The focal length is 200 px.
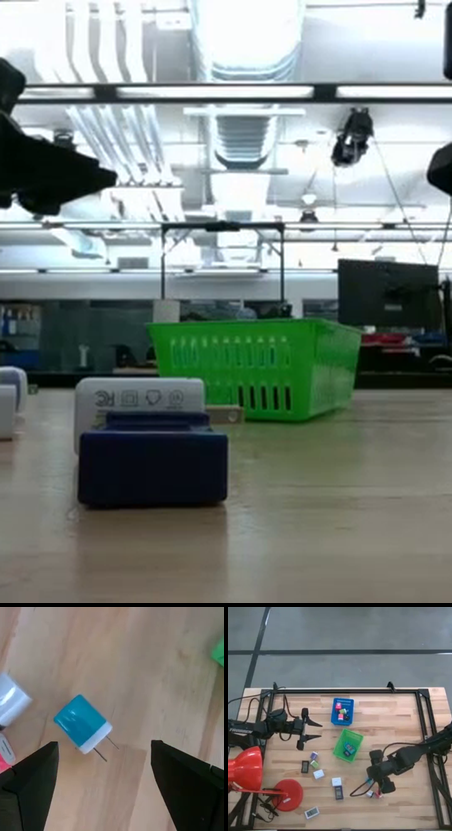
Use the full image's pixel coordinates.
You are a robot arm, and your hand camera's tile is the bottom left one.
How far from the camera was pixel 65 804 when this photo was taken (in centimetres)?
16.6

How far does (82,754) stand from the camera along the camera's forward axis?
169mm

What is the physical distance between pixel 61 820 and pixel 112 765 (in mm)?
62

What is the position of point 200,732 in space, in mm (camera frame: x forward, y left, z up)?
(185, -76, -12)

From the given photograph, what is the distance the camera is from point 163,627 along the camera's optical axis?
0.18 meters

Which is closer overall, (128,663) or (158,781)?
(158,781)

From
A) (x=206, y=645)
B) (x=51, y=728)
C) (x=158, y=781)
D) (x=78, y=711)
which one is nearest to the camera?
(x=158, y=781)

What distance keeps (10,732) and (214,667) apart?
186 mm

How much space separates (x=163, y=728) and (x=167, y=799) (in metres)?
0.10

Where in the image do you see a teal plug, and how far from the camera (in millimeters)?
[81,725], 141 millimeters

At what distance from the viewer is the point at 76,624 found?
173 mm

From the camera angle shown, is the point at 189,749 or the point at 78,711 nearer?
the point at 78,711

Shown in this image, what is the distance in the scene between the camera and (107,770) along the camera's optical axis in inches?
6.78

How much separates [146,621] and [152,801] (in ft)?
0.51

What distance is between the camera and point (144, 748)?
17.8 cm

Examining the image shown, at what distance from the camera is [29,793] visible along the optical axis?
6.5 cm

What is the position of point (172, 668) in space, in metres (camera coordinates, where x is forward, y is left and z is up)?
(0.183, -0.052, 0.044)

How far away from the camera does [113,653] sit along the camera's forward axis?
177 millimetres
